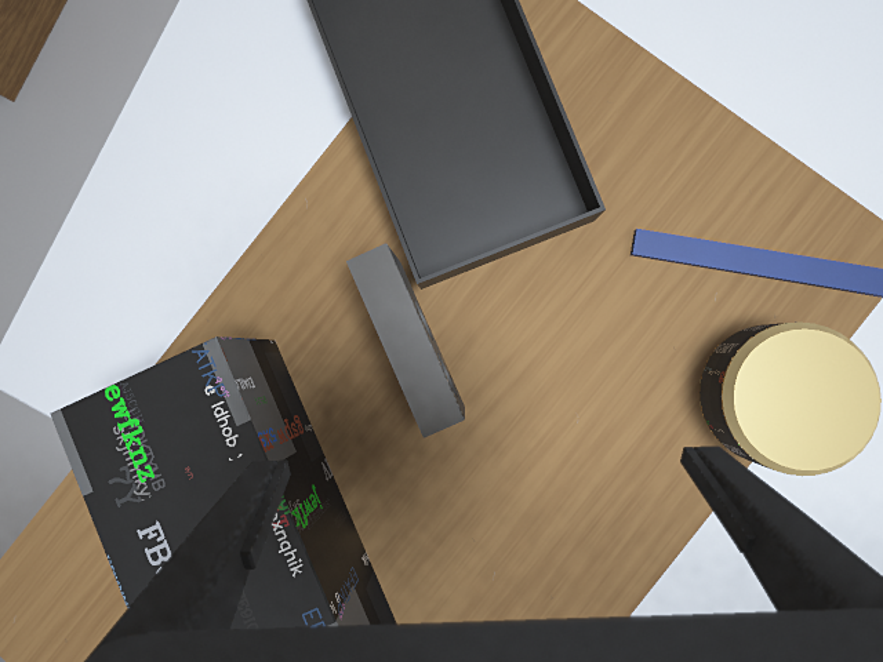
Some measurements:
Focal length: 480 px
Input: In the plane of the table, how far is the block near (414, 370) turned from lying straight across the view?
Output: 66°
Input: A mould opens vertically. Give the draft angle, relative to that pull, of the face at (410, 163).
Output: 90°
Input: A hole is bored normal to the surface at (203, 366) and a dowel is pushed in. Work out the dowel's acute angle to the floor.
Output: 90°
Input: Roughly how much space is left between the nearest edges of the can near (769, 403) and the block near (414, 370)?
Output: 144 mm
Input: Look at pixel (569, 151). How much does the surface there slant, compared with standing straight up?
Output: 3°
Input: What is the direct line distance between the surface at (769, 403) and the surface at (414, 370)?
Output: 195 mm
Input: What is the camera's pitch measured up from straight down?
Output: 4°
